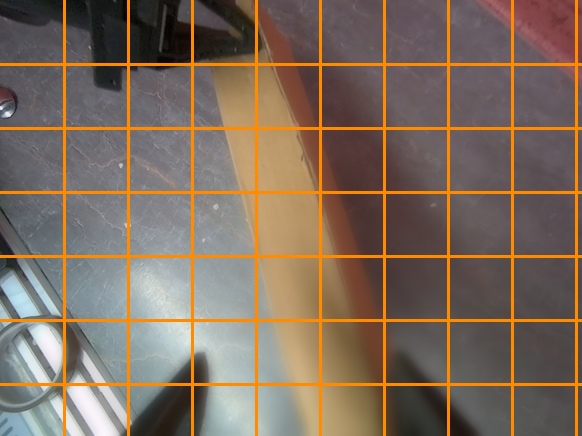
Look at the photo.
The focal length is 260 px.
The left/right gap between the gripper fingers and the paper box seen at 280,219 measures 0.007 meters left.
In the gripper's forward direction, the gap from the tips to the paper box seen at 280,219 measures 0.100 meters.
